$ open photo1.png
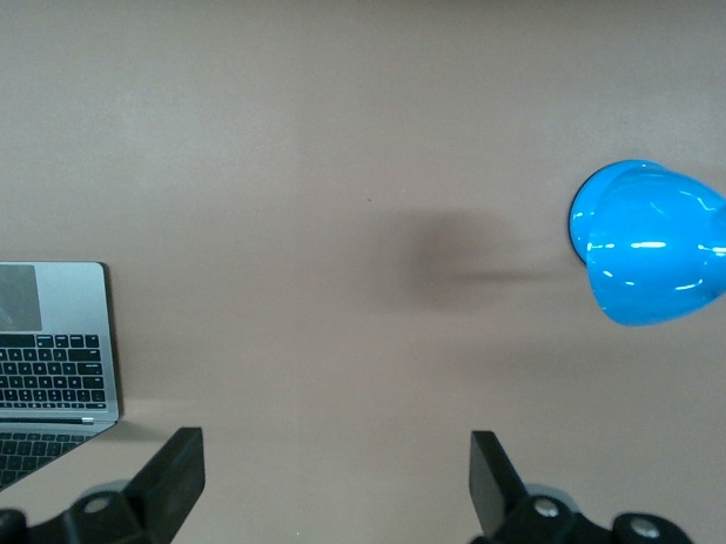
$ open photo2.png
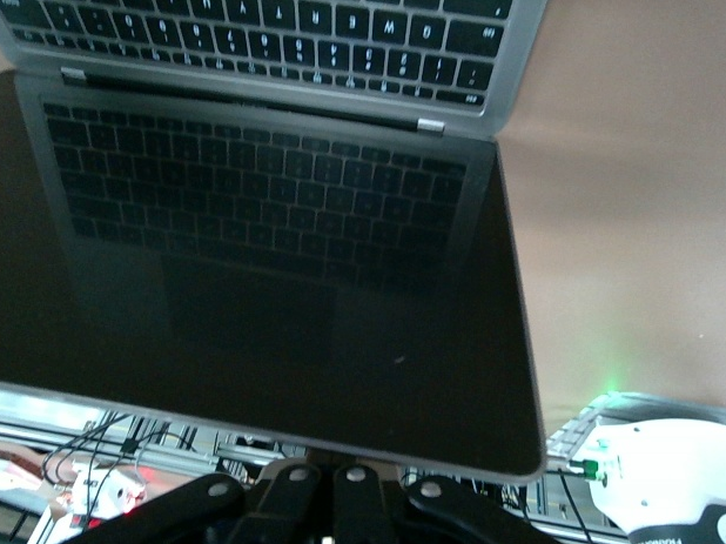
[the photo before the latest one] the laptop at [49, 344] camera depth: 57.7 centimeters
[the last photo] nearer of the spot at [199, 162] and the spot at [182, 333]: The spot at [182, 333]
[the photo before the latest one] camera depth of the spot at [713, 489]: 59.7 centimeters
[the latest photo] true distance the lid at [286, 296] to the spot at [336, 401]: 4.4 centimeters
